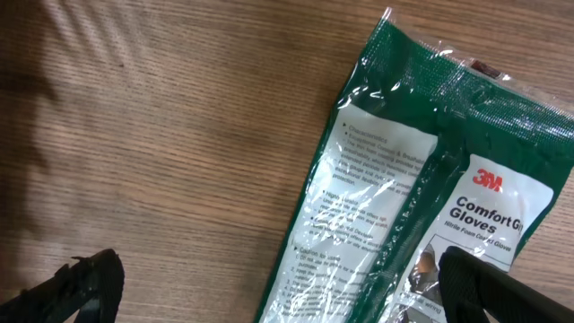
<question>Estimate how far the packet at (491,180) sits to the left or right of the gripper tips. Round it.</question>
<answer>right: 11 cm</answer>
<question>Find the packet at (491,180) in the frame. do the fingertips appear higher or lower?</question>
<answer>lower</answer>
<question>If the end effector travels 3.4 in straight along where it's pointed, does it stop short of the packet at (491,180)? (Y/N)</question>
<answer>N</answer>
